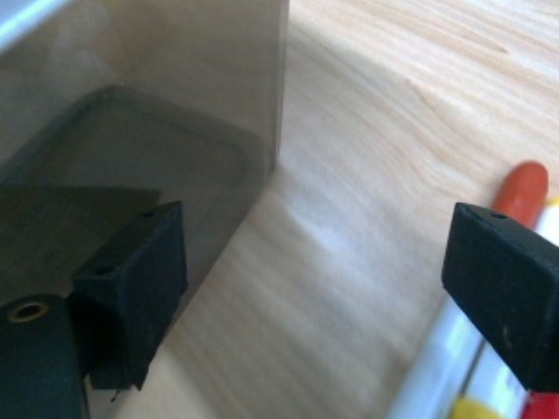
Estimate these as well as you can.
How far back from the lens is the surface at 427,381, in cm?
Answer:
Close to 11.3 centimeters.
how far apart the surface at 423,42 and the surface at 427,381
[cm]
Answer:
Somewhere around 18.7 centimeters.
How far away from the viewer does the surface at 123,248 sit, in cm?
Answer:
Around 7.5 centimeters.
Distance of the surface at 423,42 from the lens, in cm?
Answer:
The depth is 22.0 centimeters.
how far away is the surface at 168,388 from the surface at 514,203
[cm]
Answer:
Around 14.2 centimeters.
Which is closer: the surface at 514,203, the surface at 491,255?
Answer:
It's the surface at 491,255.
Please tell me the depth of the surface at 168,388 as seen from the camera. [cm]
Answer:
It's about 12.9 centimeters away.
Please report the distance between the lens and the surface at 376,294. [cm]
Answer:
That's 14.2 centimeters.
